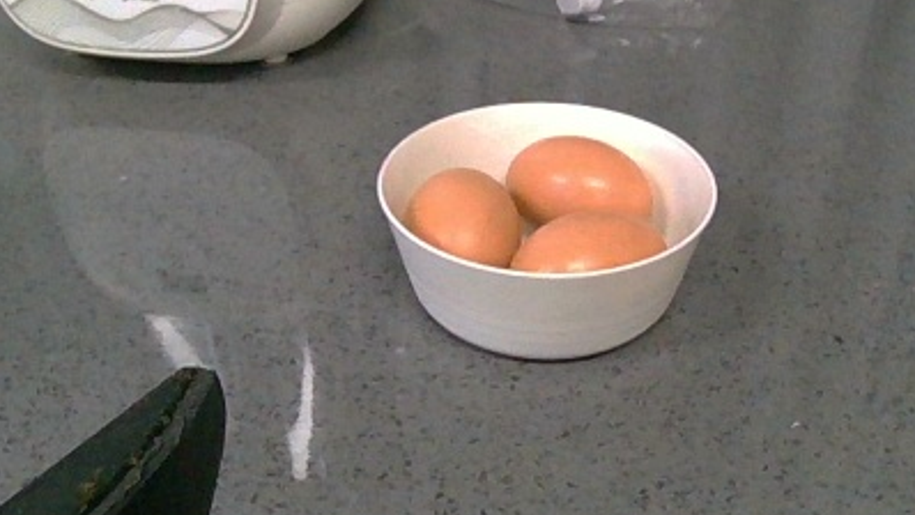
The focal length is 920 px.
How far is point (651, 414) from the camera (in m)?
0.290
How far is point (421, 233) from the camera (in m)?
0.316
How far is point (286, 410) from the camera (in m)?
0.291
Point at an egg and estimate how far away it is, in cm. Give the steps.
Position in the image: (463, 212)
Edge pixels: (419, 191), (520, 237)
Apparent size = √((520 − 419)² + (237 − 191)²) = 111 px
Actual size ≈ 4.0 cm
Depth = focal length × actual size / apparent size = 920 × 4.0 / 111 = 33.2 cm
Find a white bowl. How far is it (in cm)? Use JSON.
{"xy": [539, 316], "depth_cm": 28.8}
